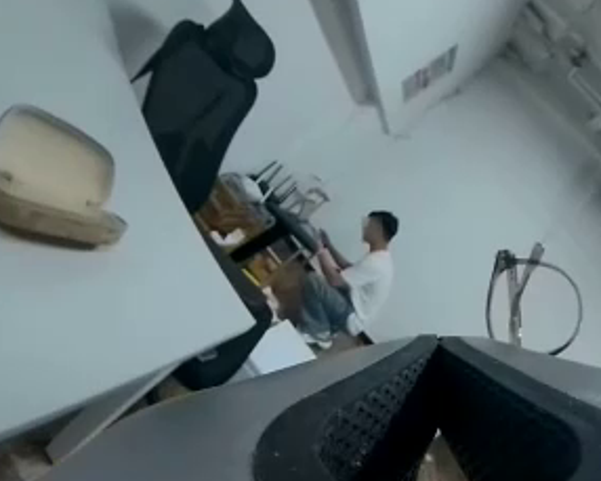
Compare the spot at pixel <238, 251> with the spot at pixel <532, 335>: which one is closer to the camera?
The spot at pixel <238, 251>.
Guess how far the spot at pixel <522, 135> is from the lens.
2.38 m.
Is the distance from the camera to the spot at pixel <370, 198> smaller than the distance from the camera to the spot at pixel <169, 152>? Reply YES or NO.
NO.
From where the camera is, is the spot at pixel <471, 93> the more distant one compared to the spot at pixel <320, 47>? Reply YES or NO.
YES.
